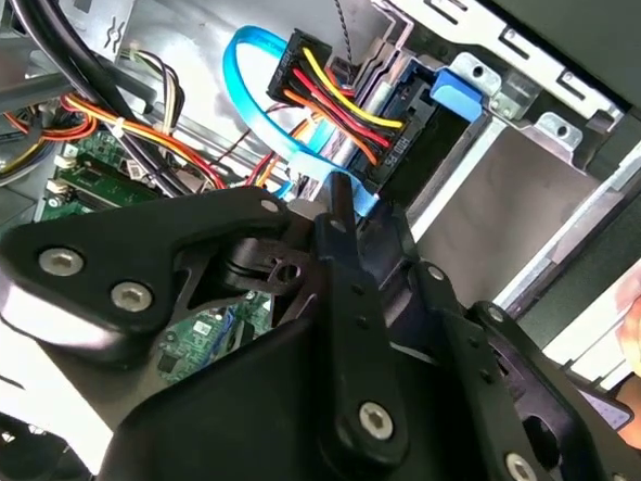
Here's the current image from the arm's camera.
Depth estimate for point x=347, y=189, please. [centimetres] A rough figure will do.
14 cm

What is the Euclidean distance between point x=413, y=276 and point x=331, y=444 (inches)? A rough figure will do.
3 in

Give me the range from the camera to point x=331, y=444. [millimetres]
63 mm

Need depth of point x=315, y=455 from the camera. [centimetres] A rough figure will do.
6 cm

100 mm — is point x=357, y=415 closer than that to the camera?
yes

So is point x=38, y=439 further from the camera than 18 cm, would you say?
yes

